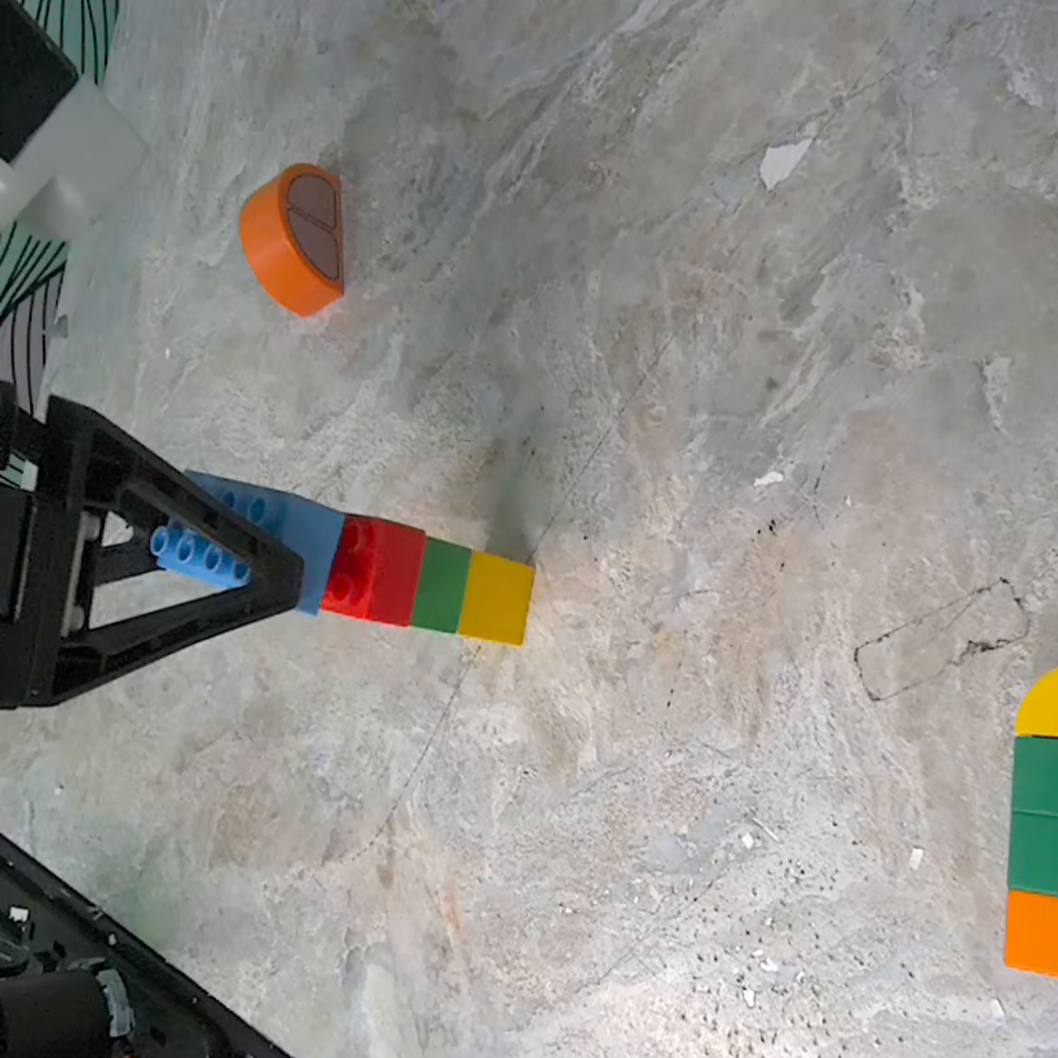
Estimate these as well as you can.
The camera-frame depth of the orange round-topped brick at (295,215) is 462 mm.
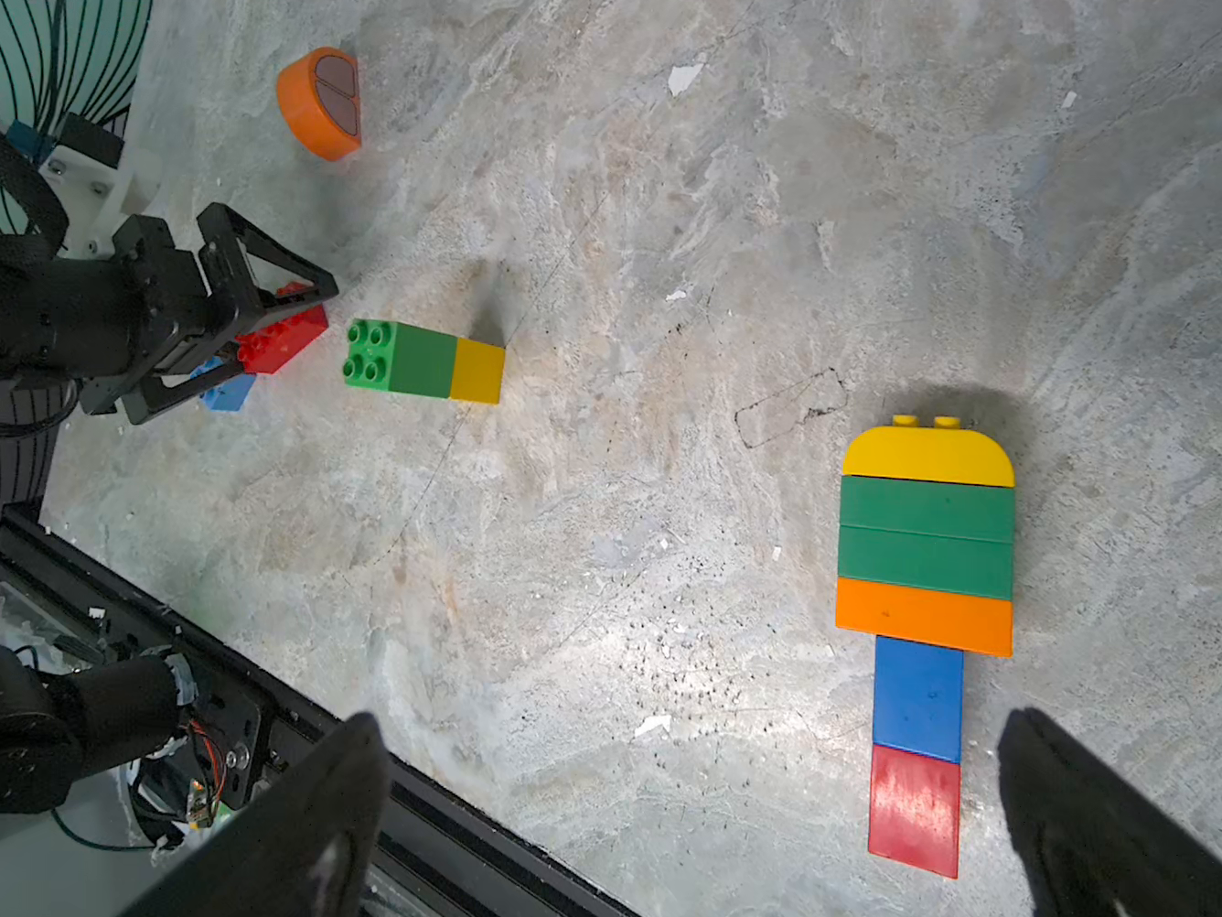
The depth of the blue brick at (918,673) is 238 mm.
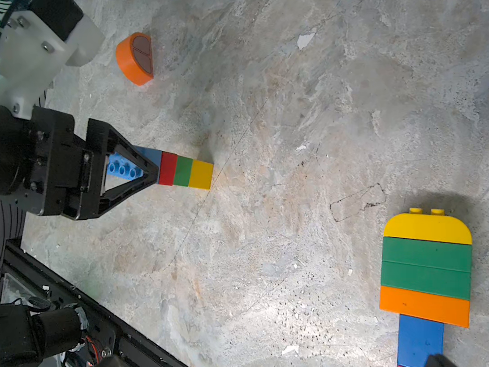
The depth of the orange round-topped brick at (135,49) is 436 mm.
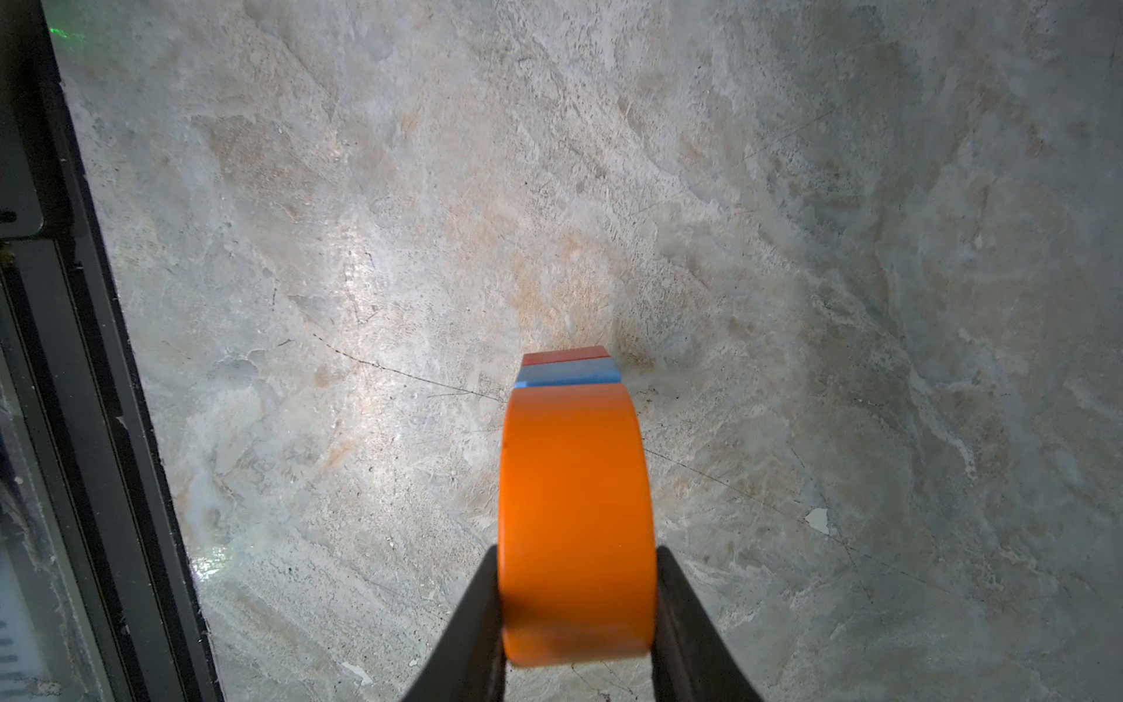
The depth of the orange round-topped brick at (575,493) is 82 mm.
